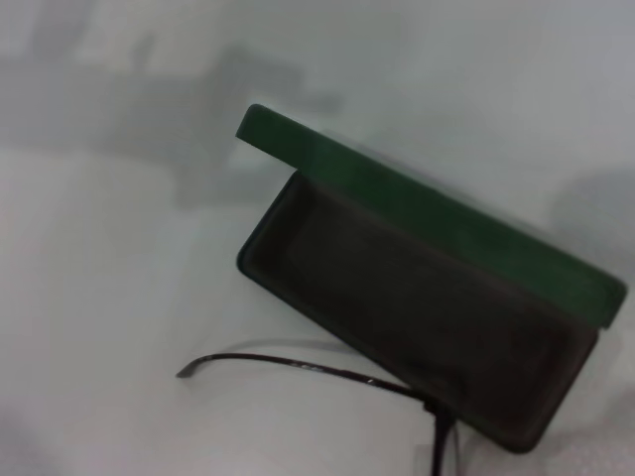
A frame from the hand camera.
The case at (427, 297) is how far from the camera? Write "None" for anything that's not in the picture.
Somewhere near 265 mm.
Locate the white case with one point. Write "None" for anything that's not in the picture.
None
